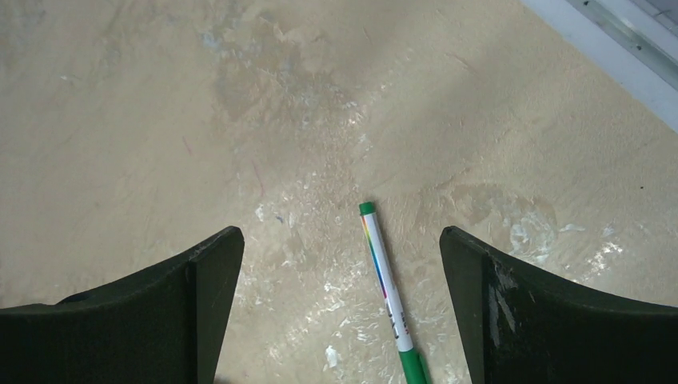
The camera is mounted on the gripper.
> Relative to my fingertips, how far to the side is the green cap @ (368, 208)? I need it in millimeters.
Right 17 mm.
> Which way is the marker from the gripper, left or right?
Right.
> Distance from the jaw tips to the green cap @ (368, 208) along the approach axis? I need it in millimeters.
68 mm.
